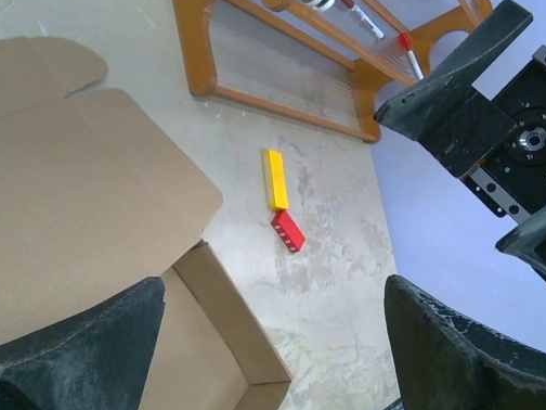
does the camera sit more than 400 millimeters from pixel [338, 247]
Yes.
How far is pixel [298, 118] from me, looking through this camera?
698 millimeters.
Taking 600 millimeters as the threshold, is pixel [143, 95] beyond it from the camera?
No.
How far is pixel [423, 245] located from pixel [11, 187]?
759 millimeters.
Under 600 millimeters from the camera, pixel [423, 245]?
No.
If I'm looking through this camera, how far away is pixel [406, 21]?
814 millimeters.
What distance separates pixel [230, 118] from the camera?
585 millimeters.
